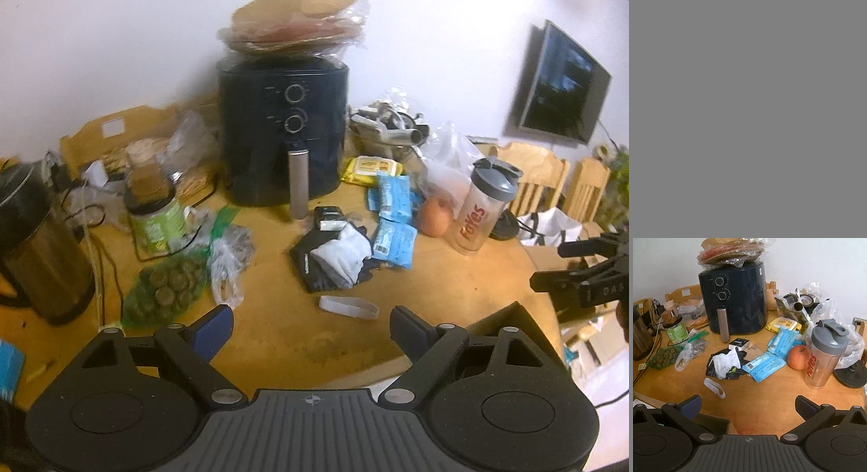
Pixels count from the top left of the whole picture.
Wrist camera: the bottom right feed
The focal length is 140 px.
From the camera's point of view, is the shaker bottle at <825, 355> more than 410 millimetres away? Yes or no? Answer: no
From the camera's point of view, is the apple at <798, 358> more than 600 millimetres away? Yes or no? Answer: no
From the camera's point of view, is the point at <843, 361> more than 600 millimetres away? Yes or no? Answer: no
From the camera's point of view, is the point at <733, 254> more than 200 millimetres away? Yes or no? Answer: yes
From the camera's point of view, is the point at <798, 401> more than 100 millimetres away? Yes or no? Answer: yes
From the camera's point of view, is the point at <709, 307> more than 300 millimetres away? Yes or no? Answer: yes
